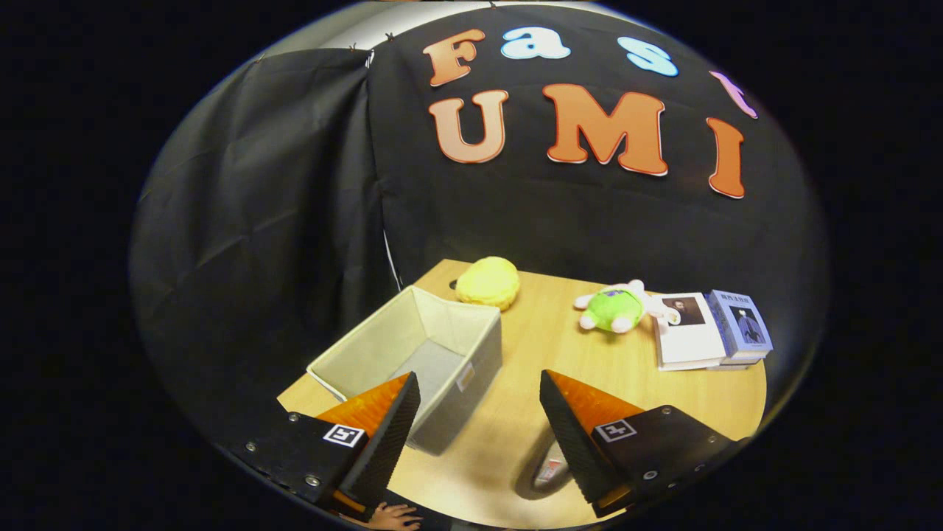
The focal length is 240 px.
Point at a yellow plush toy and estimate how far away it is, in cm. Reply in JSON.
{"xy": [487, 282], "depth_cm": 55.9}
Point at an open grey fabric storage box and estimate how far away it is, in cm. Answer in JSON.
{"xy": [412, 347], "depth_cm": 46.5}
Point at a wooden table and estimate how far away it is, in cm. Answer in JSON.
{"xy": [530, 361], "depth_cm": 45.6}
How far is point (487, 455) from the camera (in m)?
0.272
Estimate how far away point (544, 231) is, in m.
0.757
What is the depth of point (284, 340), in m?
0.659
